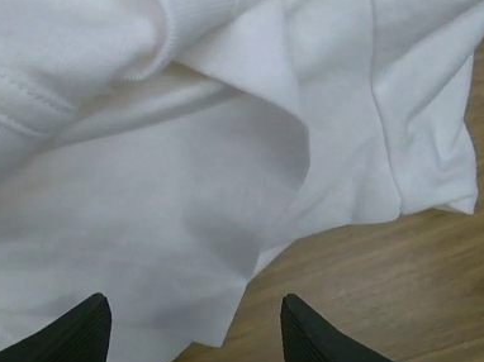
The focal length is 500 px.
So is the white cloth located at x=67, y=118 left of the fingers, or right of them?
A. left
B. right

A

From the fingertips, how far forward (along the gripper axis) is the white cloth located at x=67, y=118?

0.011 m

